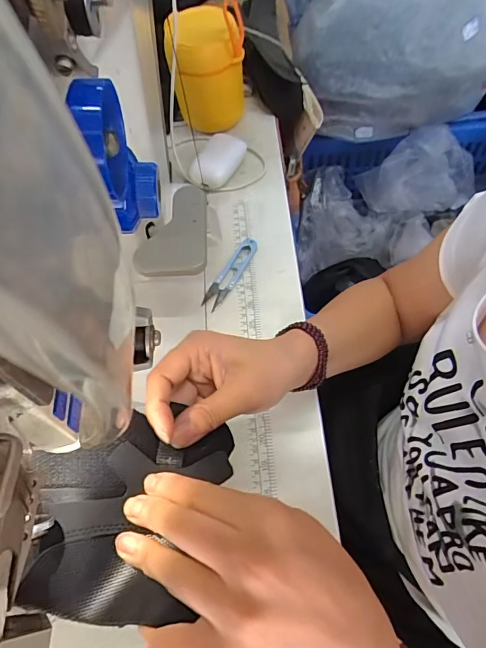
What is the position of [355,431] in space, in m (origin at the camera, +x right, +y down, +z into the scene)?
(0.126, 0.120, 0.467)

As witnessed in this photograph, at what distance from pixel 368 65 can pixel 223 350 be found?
60.2 cm

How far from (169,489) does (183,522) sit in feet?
0.093

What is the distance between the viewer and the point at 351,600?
187 millimetres

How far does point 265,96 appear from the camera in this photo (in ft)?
2.026

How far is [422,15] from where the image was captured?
61.2 centimetres

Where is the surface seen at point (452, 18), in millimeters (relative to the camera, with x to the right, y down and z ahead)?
(309, -451, 616)

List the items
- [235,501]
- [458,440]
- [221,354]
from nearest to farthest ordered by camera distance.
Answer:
1. [235,501]
2. [221,354]
3. [458,440]

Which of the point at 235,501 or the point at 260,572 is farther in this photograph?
the point at 235,501

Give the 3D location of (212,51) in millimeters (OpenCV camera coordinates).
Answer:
(-36, -324, 495)

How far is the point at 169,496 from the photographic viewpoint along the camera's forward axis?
21.5 centimetres

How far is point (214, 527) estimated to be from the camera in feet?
0.616

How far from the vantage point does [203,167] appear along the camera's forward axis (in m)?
0.536

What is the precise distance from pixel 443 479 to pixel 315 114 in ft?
1.699

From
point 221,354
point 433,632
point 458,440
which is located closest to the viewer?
point 221,354

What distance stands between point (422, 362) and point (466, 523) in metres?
0.133

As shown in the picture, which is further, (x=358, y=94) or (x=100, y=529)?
(x=358, y=94)

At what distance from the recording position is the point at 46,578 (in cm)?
20.3

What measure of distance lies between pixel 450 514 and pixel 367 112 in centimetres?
67.3

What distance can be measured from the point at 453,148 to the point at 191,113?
50.1 cm

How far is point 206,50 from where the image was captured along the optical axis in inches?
19.40

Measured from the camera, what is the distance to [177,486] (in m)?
0.218

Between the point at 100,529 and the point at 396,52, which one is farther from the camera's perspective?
the point at 396,52
